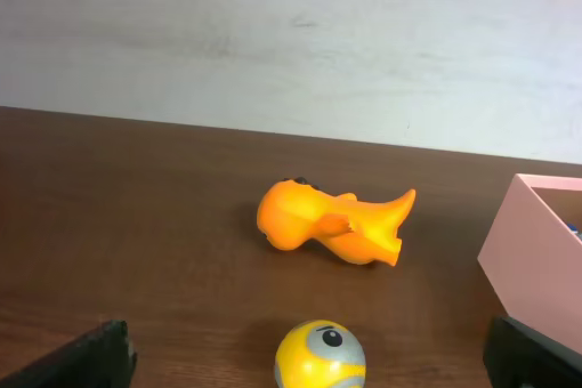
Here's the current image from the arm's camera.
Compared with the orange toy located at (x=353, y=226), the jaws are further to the left in the image.
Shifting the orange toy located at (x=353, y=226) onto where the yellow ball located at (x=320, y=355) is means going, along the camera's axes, 1.2 inches left, 2.7 inches down and 4.4 inches back.
